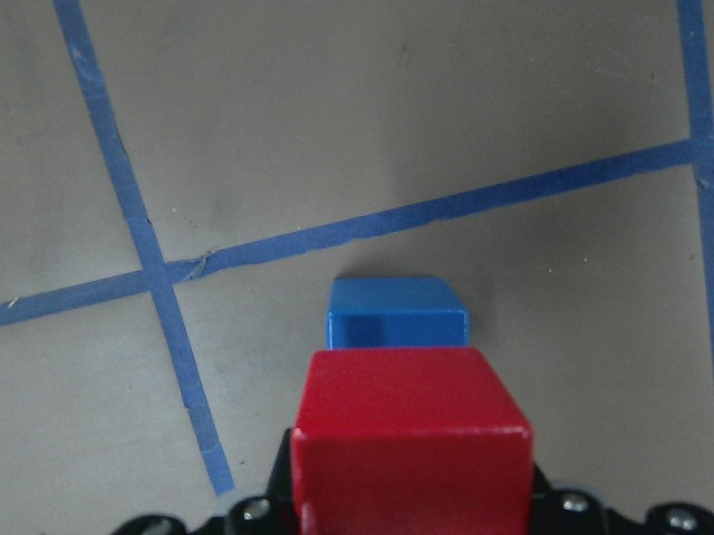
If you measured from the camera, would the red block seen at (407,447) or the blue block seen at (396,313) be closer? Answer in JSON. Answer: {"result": "red block"}
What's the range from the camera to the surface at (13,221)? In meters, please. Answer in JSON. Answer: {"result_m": 0.216}
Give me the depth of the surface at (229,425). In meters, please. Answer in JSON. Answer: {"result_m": 0.237}
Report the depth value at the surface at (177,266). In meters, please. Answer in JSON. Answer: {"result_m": 0.221}
